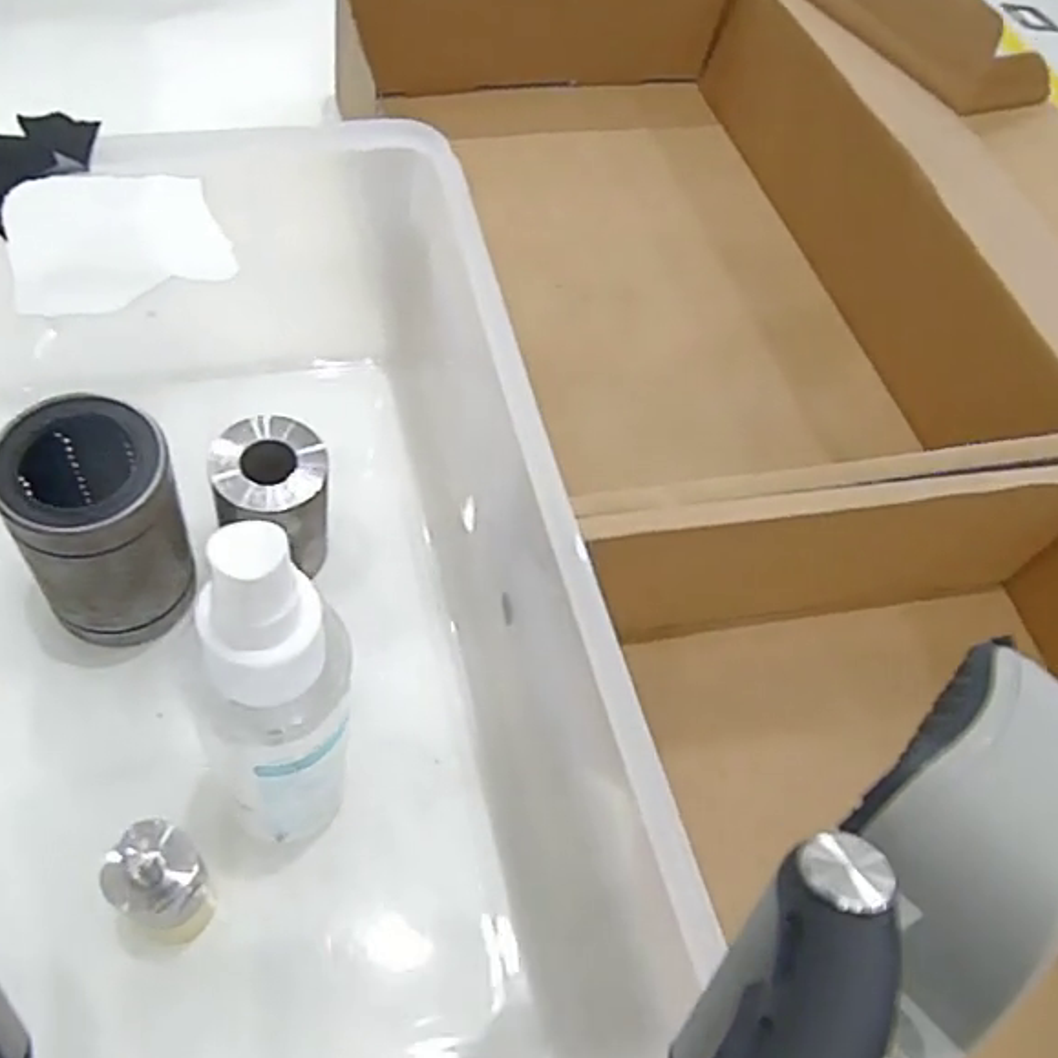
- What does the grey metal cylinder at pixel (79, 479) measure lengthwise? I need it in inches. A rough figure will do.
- About 3 in.
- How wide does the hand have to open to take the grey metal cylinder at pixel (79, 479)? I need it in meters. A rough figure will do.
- The grey metal cylinder at pixel (79, 479): about 0.05 m.
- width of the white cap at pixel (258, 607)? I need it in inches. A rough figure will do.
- Roughly 1 in.
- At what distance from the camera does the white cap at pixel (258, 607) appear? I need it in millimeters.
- 166 mm, roughly.
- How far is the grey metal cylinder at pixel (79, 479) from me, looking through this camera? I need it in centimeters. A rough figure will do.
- Roughly 28 cm from the viewpoint.
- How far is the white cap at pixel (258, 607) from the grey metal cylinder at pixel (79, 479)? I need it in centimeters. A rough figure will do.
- Around 15 cm, point to point.
